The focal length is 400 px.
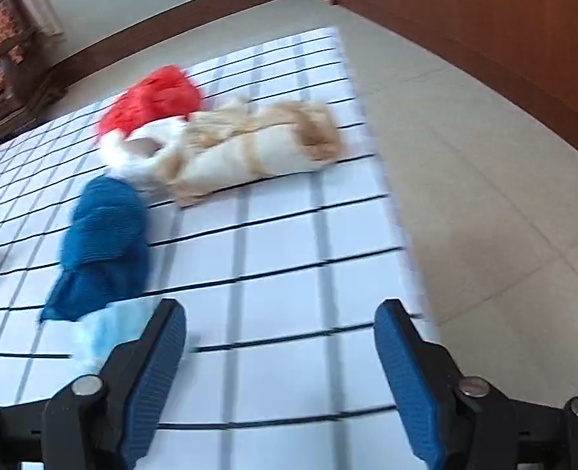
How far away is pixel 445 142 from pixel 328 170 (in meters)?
0.810

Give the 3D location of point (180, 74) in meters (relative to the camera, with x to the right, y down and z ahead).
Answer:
(-0.100, -0.147, 0.339)

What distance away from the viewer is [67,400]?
69 millimetres

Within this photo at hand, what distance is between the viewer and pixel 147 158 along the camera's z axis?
0.864 ft

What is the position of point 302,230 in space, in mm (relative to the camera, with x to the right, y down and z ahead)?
(7, -3, 216)

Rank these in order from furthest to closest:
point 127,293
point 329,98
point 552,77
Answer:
point 552,77
point 329,98
point 127,293

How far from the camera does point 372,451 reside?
0.129m

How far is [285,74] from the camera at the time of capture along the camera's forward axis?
36.2 centimetres

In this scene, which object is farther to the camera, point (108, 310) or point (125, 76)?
point (125, 76)

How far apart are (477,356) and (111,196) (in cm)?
58.2

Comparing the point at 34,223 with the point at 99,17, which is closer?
the point at 34,223

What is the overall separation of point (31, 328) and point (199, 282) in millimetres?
128

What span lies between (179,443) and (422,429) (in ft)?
0.379

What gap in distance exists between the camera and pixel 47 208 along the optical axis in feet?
1.057

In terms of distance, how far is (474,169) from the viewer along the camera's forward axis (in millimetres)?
849

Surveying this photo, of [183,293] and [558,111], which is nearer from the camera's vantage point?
[183,293]

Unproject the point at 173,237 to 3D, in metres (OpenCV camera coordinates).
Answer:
(-0.071, 0.002, 0.241)

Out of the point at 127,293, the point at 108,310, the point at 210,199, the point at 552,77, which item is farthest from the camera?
the point at 552,77

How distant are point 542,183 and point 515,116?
0.277 metres

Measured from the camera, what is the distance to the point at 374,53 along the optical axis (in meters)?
1.386

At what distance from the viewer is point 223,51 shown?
6.022ft

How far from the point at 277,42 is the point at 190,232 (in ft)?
0.978

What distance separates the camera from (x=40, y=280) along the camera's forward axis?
0.252 metres
